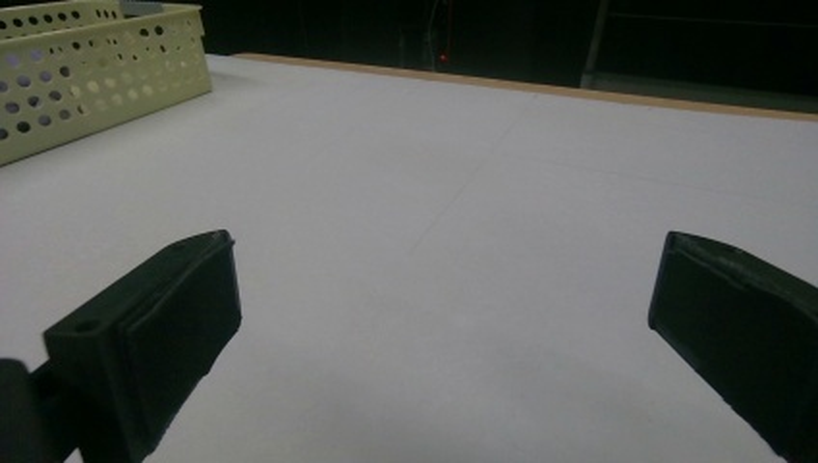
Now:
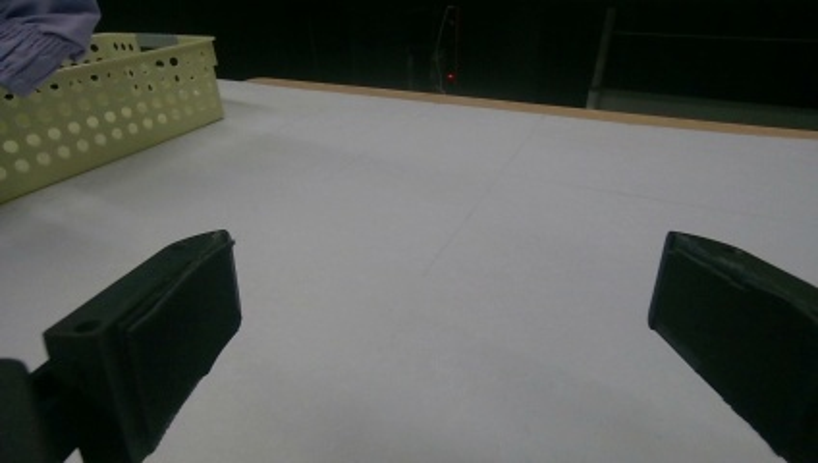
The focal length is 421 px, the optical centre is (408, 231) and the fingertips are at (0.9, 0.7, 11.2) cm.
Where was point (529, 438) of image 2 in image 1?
[517, 422]
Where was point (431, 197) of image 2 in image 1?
[418, 176]
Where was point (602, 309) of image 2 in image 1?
[594, 290]
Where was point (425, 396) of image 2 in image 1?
[409, 379]
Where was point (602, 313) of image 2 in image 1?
[594, 294]
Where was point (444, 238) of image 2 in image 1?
[431, 217]
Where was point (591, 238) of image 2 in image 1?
[583, 218]
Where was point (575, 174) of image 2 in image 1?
[568, 153]
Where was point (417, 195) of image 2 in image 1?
[405, 174]
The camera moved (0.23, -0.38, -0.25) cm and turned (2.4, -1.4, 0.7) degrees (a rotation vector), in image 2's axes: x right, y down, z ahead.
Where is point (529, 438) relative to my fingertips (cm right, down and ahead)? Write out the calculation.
In image 1: (517, 422)
Lens distortion: small
Without the rotation = (517, 422) rotated by (-2.4, 1.4, -0.7) degrees = (533, 444)
Disparity in y = 444 − 438 = 6 px, too small to triangulate
Depth ≈ 14.6 cm
Right of the camera ≈ 4.3 cm
Down from the camera ≈ 7.3 cm
Offset = (right, down, depth) − fingertips = (4.3, 7.3, 14.6) − (0.9, 0.7, 11.2) = (3.4, 6.6, 3.4) cm
If I closed now, would that point be between the fingertips? no
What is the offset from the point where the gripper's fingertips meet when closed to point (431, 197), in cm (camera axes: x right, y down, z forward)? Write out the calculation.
In image 1: (418, 176)
Lens distortion: small
Without the rotation = (418, 176) rotated by (-2.4, 1.4, -0.7) degrees = (428, 194)
Disparity in x = 428 − 431 = -3 px, too small to triangulate
Depth ≈ 29.4 cm
Right of the camera = (x − centre x) × depth / focal length = (431 − 408) × 29.4 / 421 = 1.6 cm
Down from the camera = (y − centre y) × depth / focal length = (197 − 231) × 29.4 / 421 = -2.4 cm
Offset = (right, down, depth) − fingertips = (1.6, -2.4, 29.4) − (0.9, 0.7, 11.2) = (0.7, -3.1, 18.2) cm
If I closed now, would that point be between the fingertips? no
